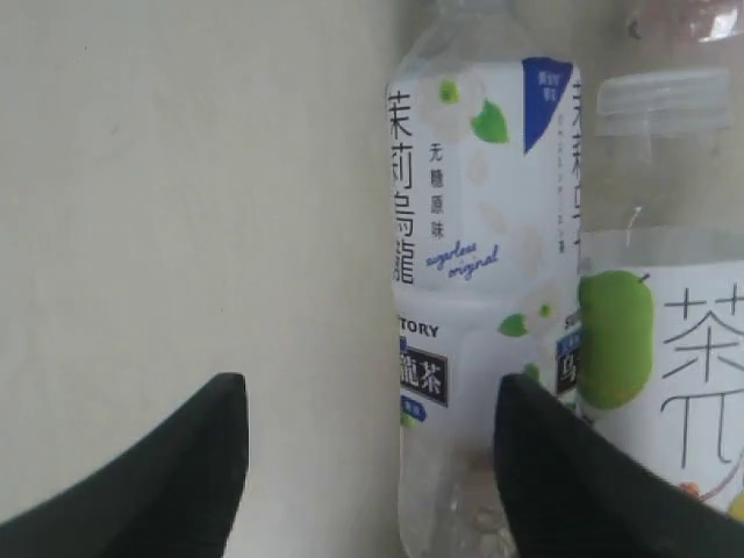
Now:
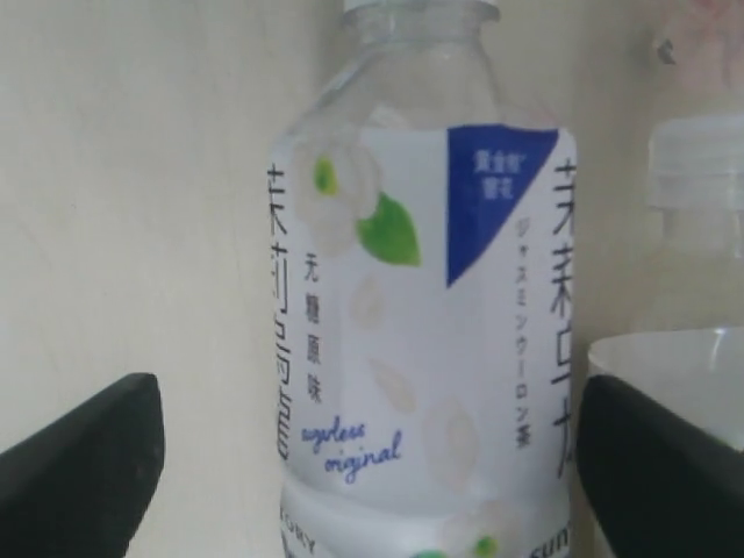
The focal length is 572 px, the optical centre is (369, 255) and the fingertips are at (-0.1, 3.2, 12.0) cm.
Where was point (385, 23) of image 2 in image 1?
[456, 1]
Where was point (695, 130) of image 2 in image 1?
[628, 84]
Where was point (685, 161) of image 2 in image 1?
[620, 104]
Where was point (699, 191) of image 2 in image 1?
[627, 123]
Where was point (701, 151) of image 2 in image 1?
[630, 98]
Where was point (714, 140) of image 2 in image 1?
[639, 90]
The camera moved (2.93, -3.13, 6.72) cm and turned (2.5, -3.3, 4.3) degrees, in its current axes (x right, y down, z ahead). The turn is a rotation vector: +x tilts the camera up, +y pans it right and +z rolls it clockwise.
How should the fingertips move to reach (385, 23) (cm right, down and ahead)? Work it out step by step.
Same point in image 1: (456, 1)
Lens distortion: small
Corrected for the turn = (456, 1) rotated by (-2.5, 3.3, -4.3) degrees = (470, 21)
Disparity in x = 470 - 385 = 85 px
Pixels from centre = 470 - 369 = 101 px
Depth = (focal length × move right - pixels from centre × move ahead) / disparity = (572 × 2.93 - 101 × 6.72) / 85 = (1675.96 - 678.72) / 85 = 997.24 / 85 = 11.7 cm
Right of the camera = (x - centre x) × depth / focal length = (385 - 369) × 11.7 / 572 = 0.3 cm
Down from the camera = (y - centre y) × depth / focal length = (23 - 255) × 11.7 / 572 = -4.7 cm
From the fingertips = (right, down, depth) - fingertips = (0.3, -4.7, 11.7) - (-0.1, 3.2, 12.0) = (0.4, -7.9, -0.3) cm
Between the fingers? no
